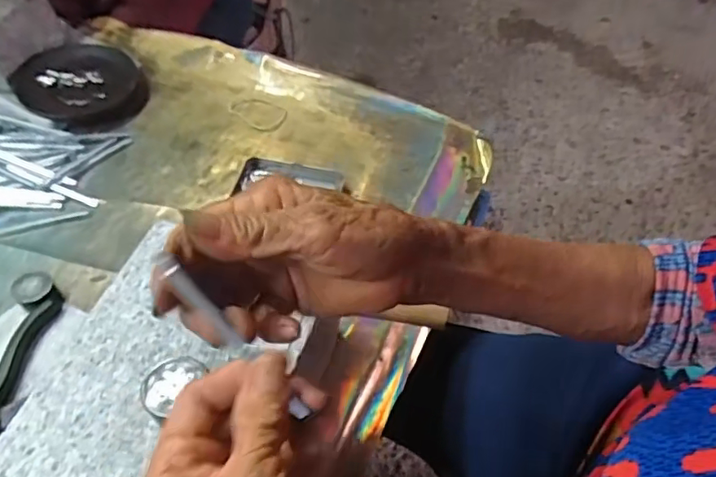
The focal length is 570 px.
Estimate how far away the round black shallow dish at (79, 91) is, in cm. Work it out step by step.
Edge pixels: (10, 86), (149, 86)
Physical size ≈ 14.7 cm
Size in the image = 149 - 10 = 139 px
Depth = focal length · physical size / size in the image = 570 · 14.7 / 139 = 60.3 cm
